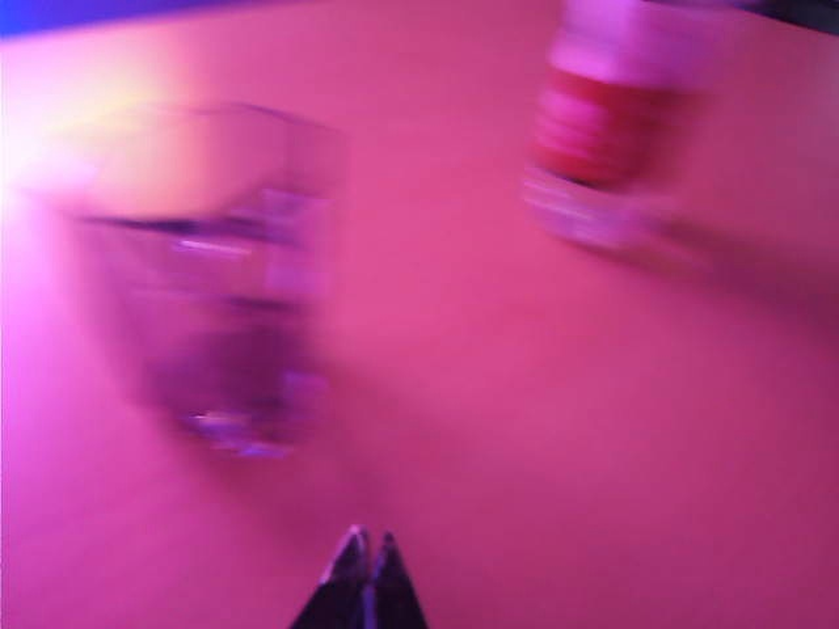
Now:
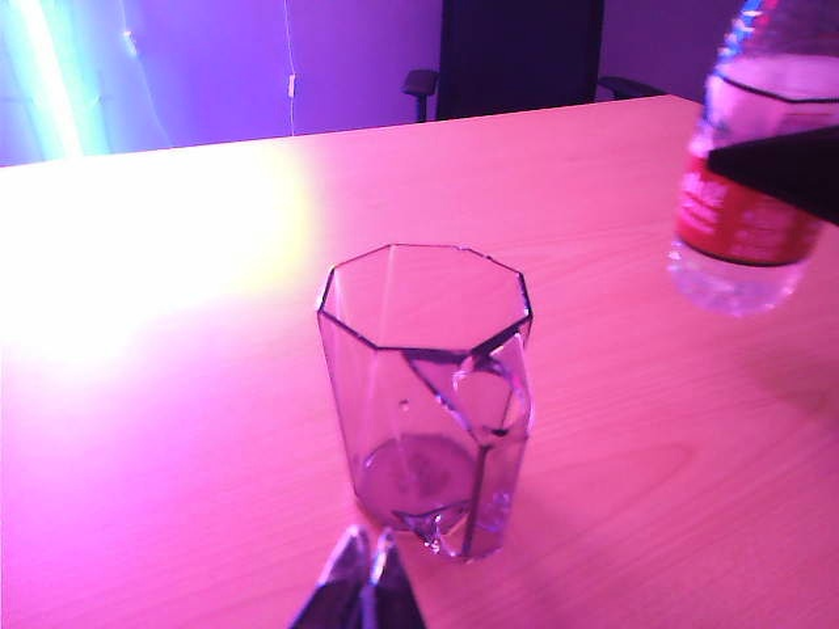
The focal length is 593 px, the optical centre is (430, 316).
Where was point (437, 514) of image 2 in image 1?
[249, 410]
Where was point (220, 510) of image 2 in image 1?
[9, 442]
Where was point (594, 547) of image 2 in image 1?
[428, 422]
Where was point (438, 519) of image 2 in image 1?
[250, 415]
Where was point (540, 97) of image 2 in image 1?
out of view
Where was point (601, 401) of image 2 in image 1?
[447, 277]
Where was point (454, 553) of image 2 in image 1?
[265, 450]
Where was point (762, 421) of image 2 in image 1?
[606, 277]
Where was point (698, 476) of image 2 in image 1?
[538, 338]
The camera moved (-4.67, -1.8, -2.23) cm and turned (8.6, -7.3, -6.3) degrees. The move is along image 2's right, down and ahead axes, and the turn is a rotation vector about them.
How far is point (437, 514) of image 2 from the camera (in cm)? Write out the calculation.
Same point in image 1: (249, 410)
Lens distortion: small
With the camera's turn undone = (249, 410) rotated by (-8.6, 7.3, 6.3) degrees = (310, 483)
Parallax in x = 310 - 437 = -127 px
Pixels from centre = 310 - 430 = -120 px
Depth = (focal length · move right - pixels from centre · move ahead) / parallax = (593 · (-4.67) - (-120) · (-2.23)) / (-127) = (-2769.31 - 267.6) / (-127) = -3036.91 / (-127) = 23.9 cm
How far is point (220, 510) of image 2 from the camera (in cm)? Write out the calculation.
Same point in image 1: (9, 442)
Lens distortion: small
With the camera's turn undone = (9, 442) rotated by (-8.6, 7.3, 6.3) degrees = (86, 483)
Parallax in x = 86 - 220 = -134 px
Pixels from centre = 86 - 430 = -344 px
Depth = (focal length · move right - pixels from centre · move ahead) / parallax = (593 · (-4.67) - (-344) · (-2.23)) / (-134) = (-2769.31 - 767.12) / (-134) = -3536.43 / (-134) = 26.4 cm
